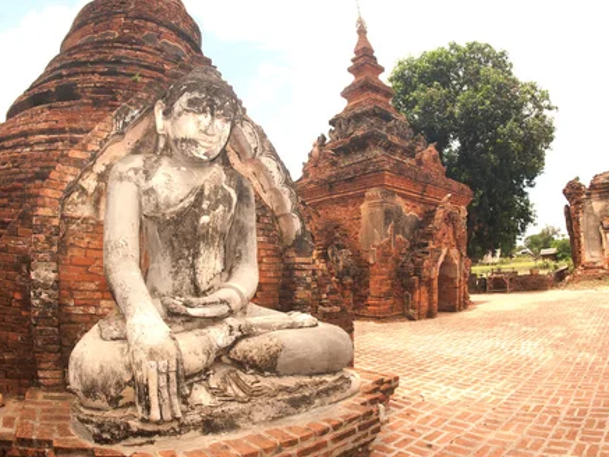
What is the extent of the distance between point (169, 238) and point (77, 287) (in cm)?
129

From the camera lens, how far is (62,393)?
3.35 meters

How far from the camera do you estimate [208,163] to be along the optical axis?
120 inches

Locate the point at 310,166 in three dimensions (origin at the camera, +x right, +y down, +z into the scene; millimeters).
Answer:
(176, -1934, 13454)

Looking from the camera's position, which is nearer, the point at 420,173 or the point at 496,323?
the point at 496,323

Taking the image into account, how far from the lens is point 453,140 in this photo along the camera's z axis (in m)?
22.1

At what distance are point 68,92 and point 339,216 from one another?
7.57 m

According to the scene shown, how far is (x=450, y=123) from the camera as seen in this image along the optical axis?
69.5 ft

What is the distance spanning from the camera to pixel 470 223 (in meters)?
21.7

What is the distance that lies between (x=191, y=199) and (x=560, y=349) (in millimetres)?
6602

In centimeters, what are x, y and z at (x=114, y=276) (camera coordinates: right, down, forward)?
(-113, 28, 264)

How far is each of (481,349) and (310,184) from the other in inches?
281

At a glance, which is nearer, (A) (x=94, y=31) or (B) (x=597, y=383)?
(B) (x=597, y=383)

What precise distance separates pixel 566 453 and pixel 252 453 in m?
2.50

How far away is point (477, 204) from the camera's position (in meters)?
21.3

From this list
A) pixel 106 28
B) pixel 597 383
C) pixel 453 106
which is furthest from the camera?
pixel 453 106

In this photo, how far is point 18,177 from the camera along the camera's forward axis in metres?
5.38

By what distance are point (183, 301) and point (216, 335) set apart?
0.99 ft

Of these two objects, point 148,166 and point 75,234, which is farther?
point 75,234

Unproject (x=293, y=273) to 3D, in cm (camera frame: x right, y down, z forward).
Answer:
(-13, 52, 509)

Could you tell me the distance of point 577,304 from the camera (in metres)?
13.1

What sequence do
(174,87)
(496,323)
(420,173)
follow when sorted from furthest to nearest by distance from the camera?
1. (420,173)
2. (496,323)
3. (174,87)

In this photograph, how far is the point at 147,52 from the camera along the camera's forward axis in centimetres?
640
